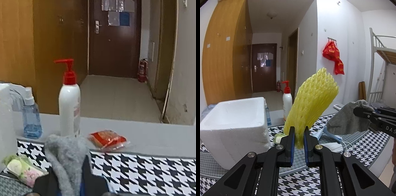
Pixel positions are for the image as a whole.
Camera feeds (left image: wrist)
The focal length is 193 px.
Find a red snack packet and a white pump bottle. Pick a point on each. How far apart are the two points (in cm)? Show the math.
Red snack packet: at (107, 140), depth ≈ 43.0 cm
White pump bottle: at (70, 106), depth ≈ 39.6 cm
Gap across the image ≈ 11.6 cm
Depth gap = 43.0 − 39.6 = 3.4 cm
Straight-line distance = √(gap across the image² + depth gap²) = √(11.6² + 3.4²) = 12.1 cm
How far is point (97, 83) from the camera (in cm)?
340.5
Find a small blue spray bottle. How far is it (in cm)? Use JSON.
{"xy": [31, 118], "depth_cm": 46.8}
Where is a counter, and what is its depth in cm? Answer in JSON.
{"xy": [148, 173], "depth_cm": 35.2}
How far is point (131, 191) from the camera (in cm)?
31.4
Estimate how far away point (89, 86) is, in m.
3.285
